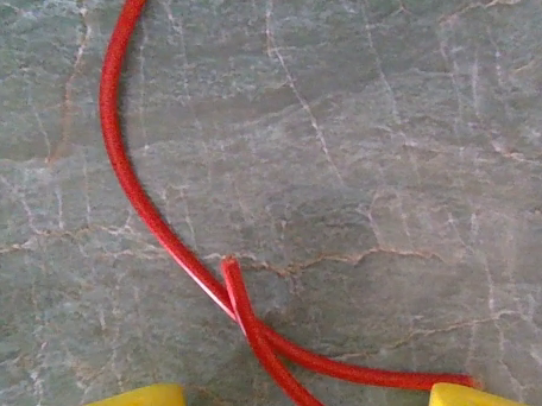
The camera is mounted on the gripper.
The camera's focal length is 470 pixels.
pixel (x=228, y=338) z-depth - 4 inches
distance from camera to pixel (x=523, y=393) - 4 inches
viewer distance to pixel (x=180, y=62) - 4 inches
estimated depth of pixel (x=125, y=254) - 4 inches
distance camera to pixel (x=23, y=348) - 4 inches
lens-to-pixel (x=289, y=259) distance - 4 inches
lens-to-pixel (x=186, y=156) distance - 4 inches
